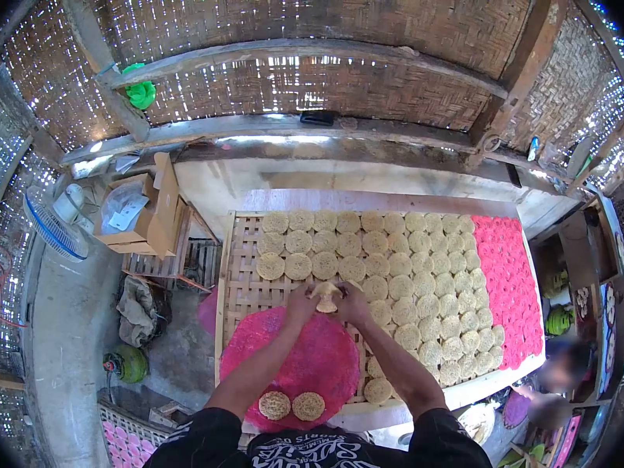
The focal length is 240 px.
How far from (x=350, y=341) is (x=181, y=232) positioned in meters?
0.823

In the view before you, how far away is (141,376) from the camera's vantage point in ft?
3.030

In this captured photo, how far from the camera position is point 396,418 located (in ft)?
1.602

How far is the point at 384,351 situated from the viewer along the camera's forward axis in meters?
0.425

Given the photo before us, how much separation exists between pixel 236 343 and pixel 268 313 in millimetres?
119

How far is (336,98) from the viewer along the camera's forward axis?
671 millimetres

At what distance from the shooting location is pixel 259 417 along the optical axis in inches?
18.15

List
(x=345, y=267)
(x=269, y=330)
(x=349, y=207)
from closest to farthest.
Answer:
(x=269, y=330) → (x=345, y=267) → (x=349, y=207)

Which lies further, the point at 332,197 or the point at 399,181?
the point at 399,181

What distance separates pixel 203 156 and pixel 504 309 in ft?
3.993

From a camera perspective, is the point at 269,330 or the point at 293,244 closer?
the point at 269,330

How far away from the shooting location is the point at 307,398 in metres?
0.490

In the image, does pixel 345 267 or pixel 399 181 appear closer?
pixel 345 267

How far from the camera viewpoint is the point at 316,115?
719mm

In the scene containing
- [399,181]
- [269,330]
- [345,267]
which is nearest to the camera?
[269,330]

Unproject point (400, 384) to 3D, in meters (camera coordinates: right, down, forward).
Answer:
(0.170, 0.288, 0.369)

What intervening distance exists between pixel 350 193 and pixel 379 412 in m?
0.694

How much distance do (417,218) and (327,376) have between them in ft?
1.830

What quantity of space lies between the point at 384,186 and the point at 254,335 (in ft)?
2.350

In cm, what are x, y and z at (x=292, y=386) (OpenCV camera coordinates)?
(-4.7, 38.4, 51.3)

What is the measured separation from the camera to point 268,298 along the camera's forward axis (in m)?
0.635

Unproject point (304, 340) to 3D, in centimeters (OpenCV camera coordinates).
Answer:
(-1.7, 27.1, 56.8)

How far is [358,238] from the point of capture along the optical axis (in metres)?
0.712
